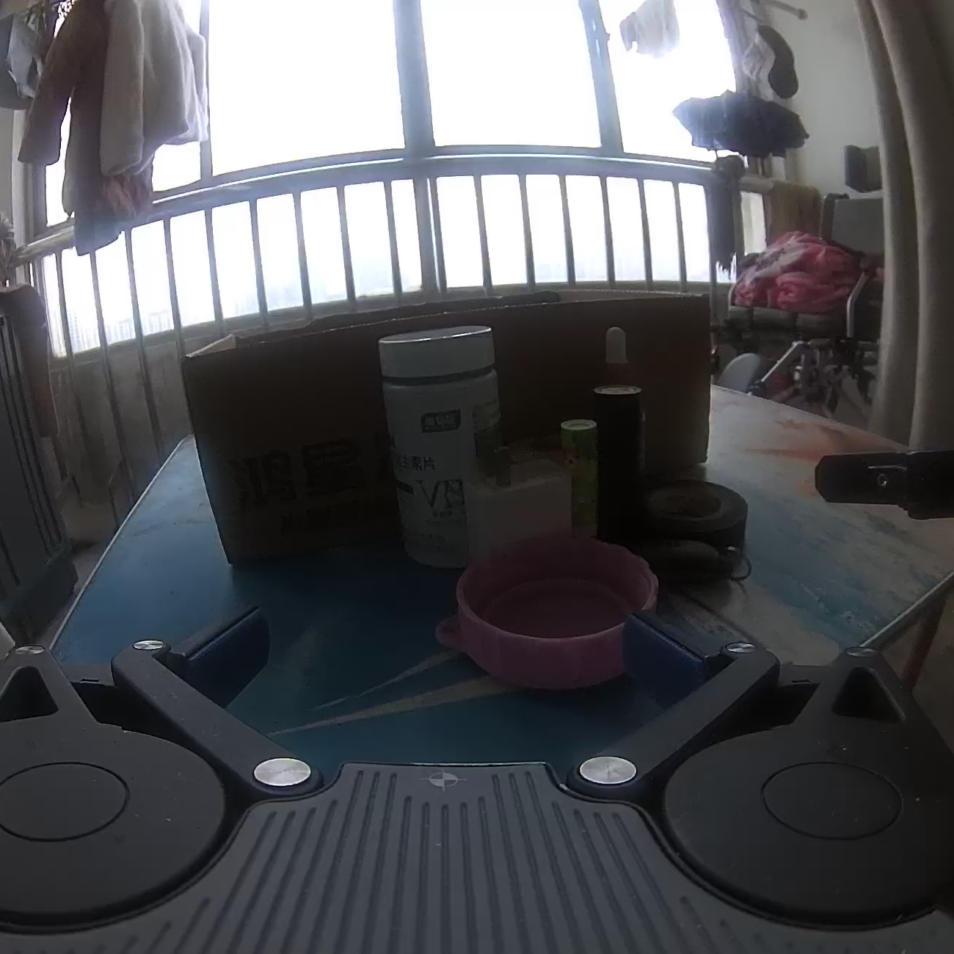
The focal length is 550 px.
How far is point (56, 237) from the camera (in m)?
1.52
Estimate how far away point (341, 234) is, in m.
1.63
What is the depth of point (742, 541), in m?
0.21
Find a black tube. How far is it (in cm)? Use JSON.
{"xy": [618, 459], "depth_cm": 22.4}
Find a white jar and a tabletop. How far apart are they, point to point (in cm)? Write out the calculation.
White jar: pixel (440, 440), depth ~ 22.6 cm
Tabletop: pixel (326, 660), depth ~ 19.5 cm
Offset across the image ~ 9.4 cm
Depth offset = 22.6 - 19.5 = 3.1 cm
Distance = sqrt(offset across the image**2 + depth offset**2) = sqrt(9.4**2 + 3.1**2) = 9.9 cm
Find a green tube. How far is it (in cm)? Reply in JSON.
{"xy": [580, 473], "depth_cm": 22.3}
